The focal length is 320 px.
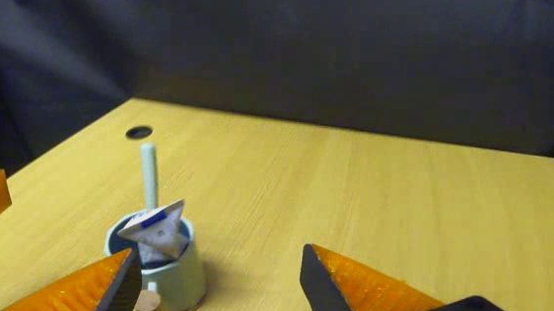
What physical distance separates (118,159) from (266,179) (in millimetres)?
281

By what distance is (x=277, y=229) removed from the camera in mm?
408

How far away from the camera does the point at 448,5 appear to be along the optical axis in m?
0.360

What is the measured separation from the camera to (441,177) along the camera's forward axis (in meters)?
0.480

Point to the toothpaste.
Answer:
(156, 227)

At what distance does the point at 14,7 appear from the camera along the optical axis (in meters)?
0.442

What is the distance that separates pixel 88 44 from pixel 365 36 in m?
0.552

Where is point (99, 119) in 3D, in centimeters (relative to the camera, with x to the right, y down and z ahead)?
(-44.2, -9.6, 69.4)

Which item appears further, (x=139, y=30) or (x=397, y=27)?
(x=139, y=30)

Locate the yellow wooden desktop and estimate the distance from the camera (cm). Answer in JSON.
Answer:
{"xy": [376, 196], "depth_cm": 45.7}

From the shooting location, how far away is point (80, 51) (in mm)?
553

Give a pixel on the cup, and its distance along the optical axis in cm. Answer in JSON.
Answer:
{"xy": [171, 273], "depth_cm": 23.4}

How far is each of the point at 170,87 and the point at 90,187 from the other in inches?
11.93

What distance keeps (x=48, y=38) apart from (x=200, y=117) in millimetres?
413

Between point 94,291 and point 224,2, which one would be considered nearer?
point 94,291

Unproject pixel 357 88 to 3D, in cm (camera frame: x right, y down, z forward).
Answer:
(14.0, -12.6, 51.4)

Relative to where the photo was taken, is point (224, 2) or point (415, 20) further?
point (224, 2)

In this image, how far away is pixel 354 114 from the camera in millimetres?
555

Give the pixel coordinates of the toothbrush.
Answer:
[149, 176]

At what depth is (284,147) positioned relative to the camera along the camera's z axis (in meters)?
0.574

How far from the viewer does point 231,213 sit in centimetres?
43.4
